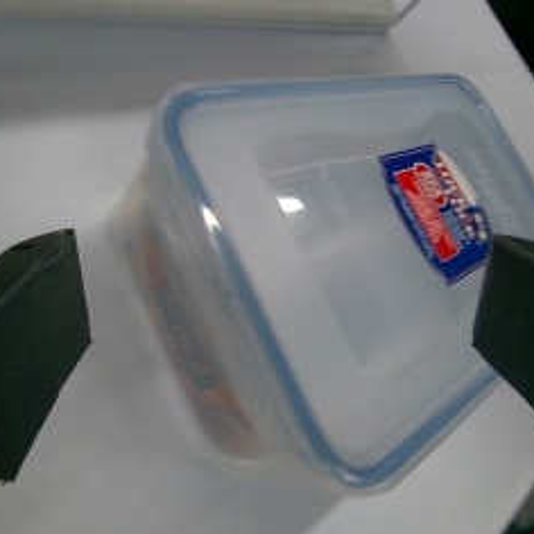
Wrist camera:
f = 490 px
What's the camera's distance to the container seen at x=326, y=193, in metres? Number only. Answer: 0.155
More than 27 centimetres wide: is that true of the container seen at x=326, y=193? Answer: No
